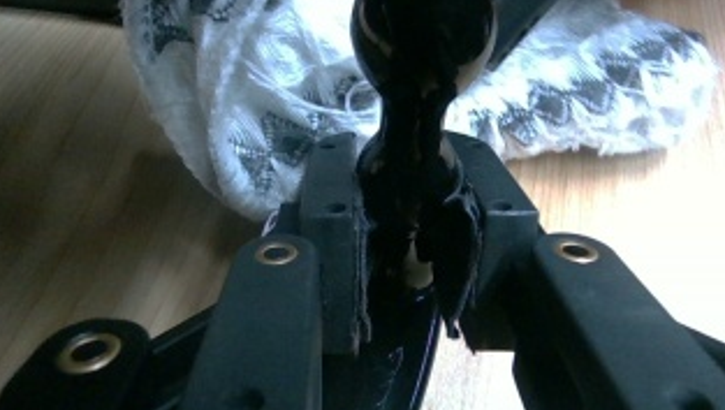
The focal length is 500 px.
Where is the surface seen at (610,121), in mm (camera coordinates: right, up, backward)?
(70, 24, -141)

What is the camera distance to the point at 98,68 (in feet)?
0.547

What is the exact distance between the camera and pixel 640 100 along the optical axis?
0.459 feet

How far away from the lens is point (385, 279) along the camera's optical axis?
95mm

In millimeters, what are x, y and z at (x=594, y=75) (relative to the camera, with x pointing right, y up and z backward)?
(66, 37, -142)

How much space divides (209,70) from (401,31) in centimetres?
5.8

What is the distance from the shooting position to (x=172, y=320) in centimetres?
11.8

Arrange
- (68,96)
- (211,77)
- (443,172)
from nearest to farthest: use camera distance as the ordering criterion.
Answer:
(443,172) < (211,77) < (68,96)

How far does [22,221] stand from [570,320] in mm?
137

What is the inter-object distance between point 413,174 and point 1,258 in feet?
0.365

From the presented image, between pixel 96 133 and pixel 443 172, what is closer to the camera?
pixel 443 172

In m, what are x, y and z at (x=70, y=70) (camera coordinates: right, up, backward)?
(-0.098, 0.045, -0.166)

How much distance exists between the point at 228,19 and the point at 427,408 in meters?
0.092

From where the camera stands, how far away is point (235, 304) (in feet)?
0.211

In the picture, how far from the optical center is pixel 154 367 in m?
0.063

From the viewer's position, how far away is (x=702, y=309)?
0.404 ft

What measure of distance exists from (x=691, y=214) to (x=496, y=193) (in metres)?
0.090

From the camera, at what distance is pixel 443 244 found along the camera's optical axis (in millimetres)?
89

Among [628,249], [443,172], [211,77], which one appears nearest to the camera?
[443,172]

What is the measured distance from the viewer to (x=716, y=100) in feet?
0.536

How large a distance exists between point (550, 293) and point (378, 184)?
33 millimetres

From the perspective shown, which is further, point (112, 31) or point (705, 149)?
point (112, 31)
